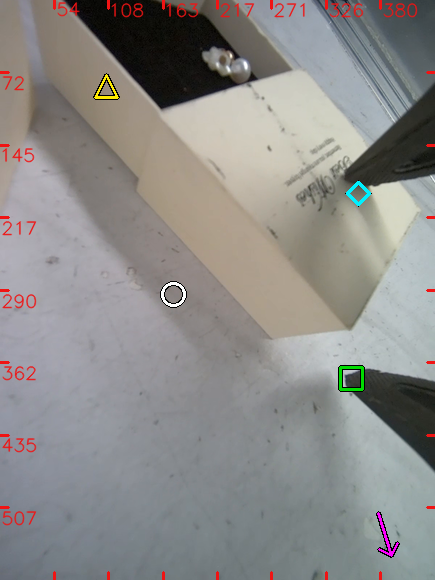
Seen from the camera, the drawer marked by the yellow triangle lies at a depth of 74 millimeters.
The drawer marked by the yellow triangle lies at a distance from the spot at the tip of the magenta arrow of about 188 millimeters.
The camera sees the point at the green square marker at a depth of 90 millimeters.
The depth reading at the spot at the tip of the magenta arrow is 92 millimeters.
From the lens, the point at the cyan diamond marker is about 91 millimeters away.
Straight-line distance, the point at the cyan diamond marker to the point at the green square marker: 69 millimeters.
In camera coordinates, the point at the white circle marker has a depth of 86 millimeters.
